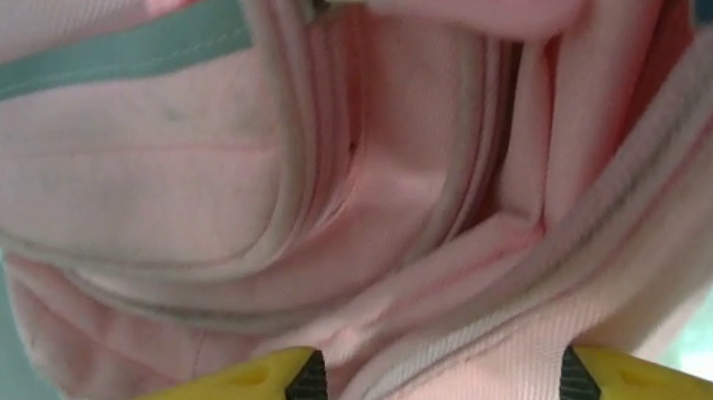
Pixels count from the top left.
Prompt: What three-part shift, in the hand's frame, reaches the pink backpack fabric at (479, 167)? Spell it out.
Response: One centimetre to the right, two centimetres up, three centimetres forward

